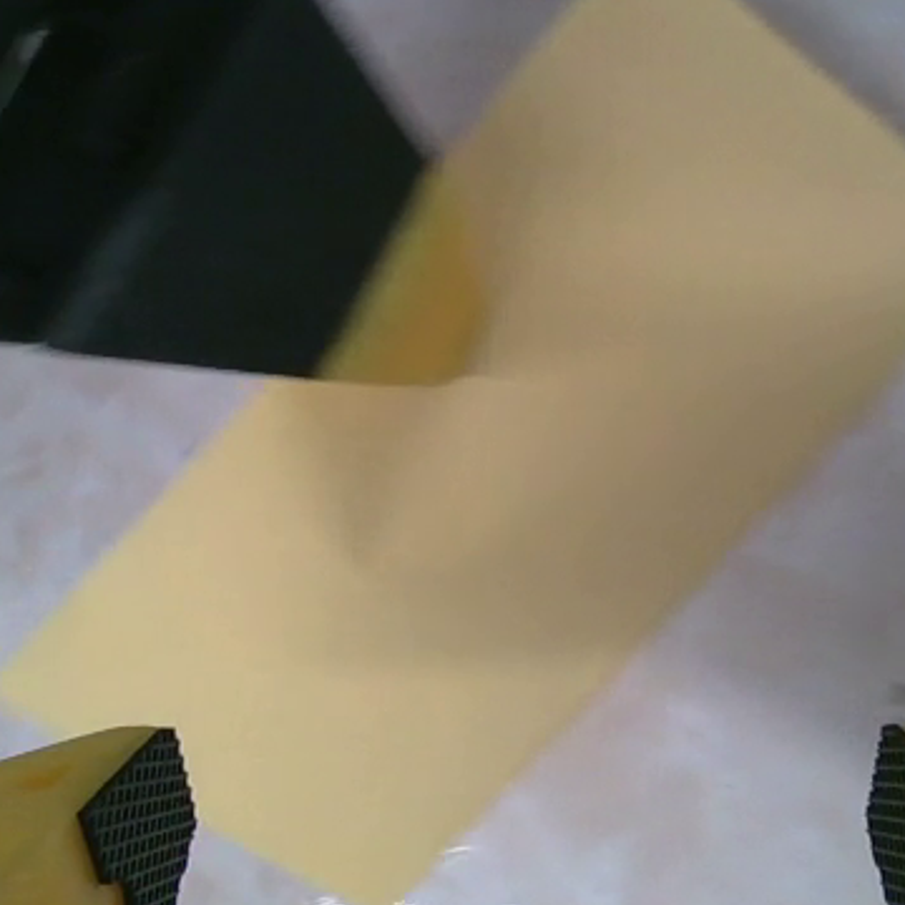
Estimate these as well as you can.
[request] What advance is still needed to bring the fingertips level with the paper located at x=388, y=584, in cm?
[reply] Still 8.9 centimeters.
[request] lateral offset of the paper located at x=388, y=584 from the gripper fingers, in cm?
[reply] Something like 2.7 centimeters to the left.
